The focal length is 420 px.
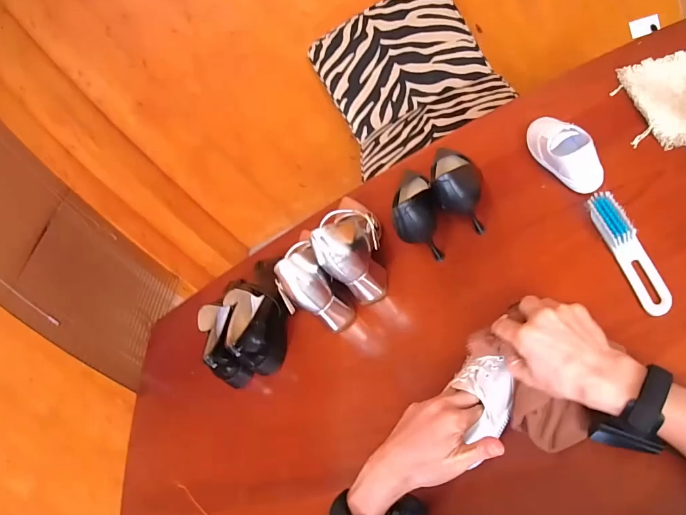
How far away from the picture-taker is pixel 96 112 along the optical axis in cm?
163.8

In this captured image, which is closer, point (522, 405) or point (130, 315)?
point (522, 405)

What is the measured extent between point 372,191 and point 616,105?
45.6 cm

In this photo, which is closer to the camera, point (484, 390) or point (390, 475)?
point (390, 475)

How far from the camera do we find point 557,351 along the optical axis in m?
0.288

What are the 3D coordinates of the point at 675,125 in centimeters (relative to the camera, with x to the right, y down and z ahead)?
(46.2, -19.2, 42.4)

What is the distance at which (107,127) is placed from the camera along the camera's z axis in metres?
1.672

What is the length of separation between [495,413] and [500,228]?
0.916ft

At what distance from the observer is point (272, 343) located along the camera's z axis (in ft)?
2.084

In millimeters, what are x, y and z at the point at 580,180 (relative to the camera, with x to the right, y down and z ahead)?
(305, -102, 470)

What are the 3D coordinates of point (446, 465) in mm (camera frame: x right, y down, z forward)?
(83, 174, 309)

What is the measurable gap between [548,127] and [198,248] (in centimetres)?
191.4

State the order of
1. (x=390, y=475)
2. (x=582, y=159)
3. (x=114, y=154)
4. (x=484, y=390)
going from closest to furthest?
(x=390, y=475), (x=484, y=390), (x=582, y=159), (x=114, y=154)

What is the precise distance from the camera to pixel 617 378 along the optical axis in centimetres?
25.3

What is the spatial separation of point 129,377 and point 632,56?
210.2 centimetres

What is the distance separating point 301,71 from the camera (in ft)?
5.464

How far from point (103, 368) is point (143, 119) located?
110.7 cm

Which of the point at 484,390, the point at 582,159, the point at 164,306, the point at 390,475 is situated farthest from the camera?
the point at 164,306

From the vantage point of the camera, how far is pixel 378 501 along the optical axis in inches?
12.48

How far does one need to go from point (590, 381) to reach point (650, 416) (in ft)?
0.189

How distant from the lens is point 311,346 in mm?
690

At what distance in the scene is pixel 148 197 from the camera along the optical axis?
1.872 metres
